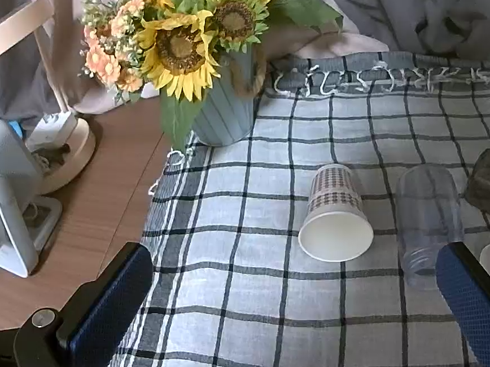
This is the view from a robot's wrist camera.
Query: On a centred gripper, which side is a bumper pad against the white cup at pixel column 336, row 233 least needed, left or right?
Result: left
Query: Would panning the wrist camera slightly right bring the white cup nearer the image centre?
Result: yes
